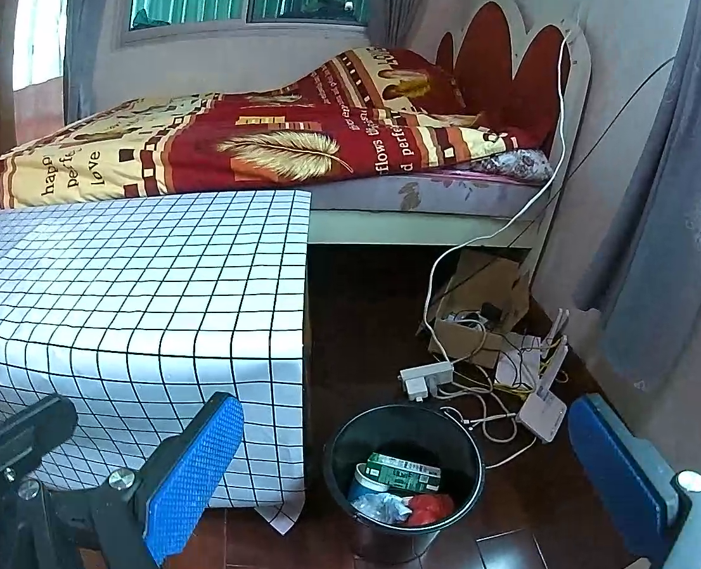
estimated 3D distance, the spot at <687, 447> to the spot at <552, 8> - 135.8 cm.
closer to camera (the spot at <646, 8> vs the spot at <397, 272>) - The spot at <646, 8>.
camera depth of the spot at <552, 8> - 93.7 cm.
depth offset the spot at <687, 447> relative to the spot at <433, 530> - 10.8 cm.
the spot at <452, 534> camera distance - 62.7 cm.
